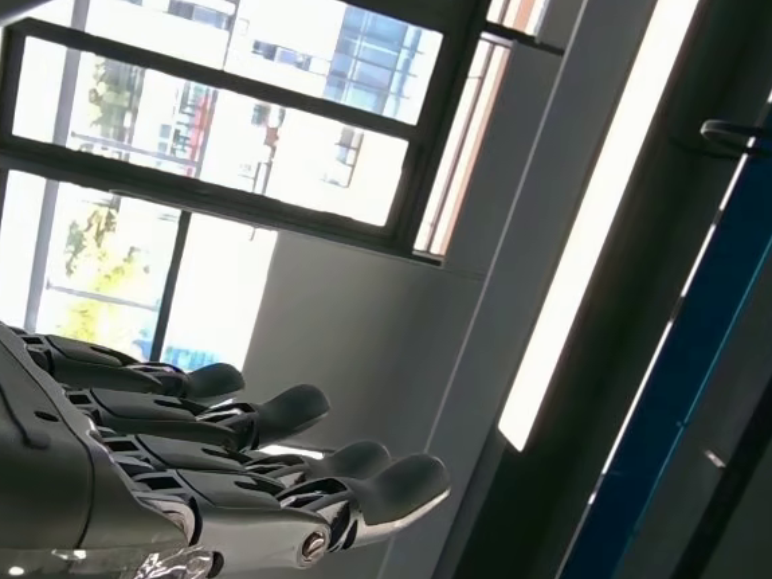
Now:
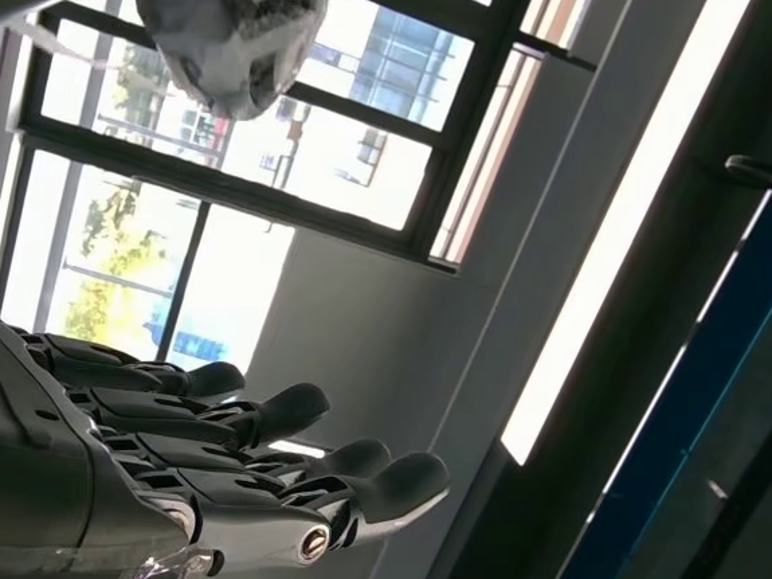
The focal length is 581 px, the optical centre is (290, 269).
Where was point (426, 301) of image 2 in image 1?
[413, 295]
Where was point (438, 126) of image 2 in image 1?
[413, 121]
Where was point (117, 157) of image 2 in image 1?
[94, 173]
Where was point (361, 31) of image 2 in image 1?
[330, 34]
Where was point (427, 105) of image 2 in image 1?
[400, 102]
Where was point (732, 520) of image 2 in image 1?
[732, 488]
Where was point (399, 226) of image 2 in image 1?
[381, 222]
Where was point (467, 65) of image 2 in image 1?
[437, 58]
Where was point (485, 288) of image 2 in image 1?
[471, 278]
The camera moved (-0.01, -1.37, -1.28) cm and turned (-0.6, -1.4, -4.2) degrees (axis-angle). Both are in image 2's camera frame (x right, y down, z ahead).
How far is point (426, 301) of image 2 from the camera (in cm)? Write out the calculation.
Match in image 1: (413, 295)
Lens distortion: small
With the camera's turn undone = (413, 295) rotated by (0.6, 1.4, 4.2) degrees = (426, 299)
Disparity in y = 299 - 301 = -2 px, too small to triangulate
Estimated depth ≈ 299.8 cm
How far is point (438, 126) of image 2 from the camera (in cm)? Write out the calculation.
Match in image 1: (413, 121)
Lens distortion: small
With the camera's turn undone = (413, 121) rotated by (0.6, 1.4, 4.2) degrees = (439, 124)
Disparity in y = 124 - 126 = -2 px, too small to triangulate
Estimated depth ≈ 288.3 cm
